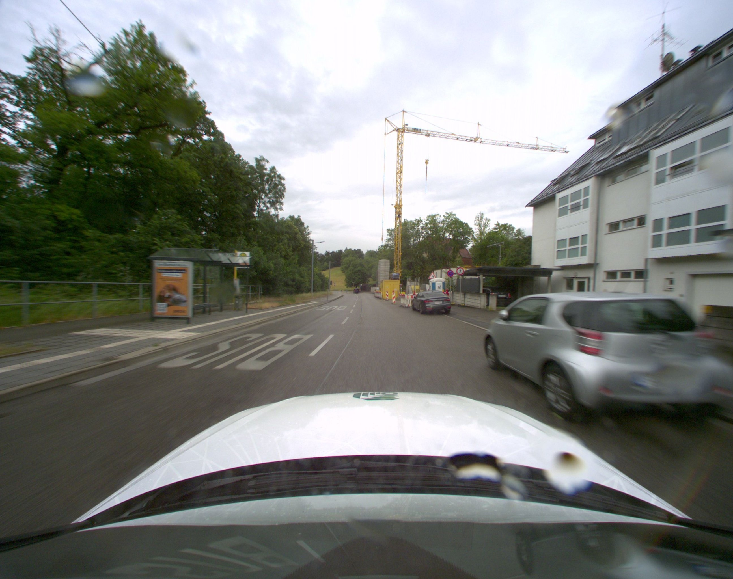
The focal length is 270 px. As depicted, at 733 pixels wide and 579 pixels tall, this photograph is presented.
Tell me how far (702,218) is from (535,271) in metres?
8.66

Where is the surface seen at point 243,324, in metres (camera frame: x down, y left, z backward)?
(1.33, 4.78, -10.23)

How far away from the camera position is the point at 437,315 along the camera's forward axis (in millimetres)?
15360

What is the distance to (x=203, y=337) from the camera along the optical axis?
776 cm

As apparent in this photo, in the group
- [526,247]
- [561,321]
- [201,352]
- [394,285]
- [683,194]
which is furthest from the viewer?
[394,285]

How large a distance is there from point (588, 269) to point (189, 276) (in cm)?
2151

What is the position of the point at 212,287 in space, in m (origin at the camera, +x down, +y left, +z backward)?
(-0.03, 12.02, -20.76)

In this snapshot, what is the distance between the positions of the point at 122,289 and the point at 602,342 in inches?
694

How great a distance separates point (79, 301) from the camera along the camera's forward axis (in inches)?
378

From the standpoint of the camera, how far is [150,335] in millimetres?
7364

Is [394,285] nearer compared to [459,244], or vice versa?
[394,285]

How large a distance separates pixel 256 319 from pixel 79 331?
525 centimetres

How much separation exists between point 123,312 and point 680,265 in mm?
24254

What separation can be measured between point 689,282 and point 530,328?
1415cm

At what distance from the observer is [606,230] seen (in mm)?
16066

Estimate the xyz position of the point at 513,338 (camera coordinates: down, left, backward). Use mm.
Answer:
(783, -2227, -4318)

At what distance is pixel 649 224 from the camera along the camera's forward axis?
43.0 feet

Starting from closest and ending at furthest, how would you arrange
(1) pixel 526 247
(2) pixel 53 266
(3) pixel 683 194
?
1. (3) pixel 683 194
2. (2) pixel 53 266
3. (1) pixel 526 247

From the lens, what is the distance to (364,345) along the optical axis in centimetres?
745

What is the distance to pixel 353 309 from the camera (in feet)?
66.4

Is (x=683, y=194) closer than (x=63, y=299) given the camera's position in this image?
No

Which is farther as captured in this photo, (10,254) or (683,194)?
(683,194)

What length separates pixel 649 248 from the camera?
13.1 meters
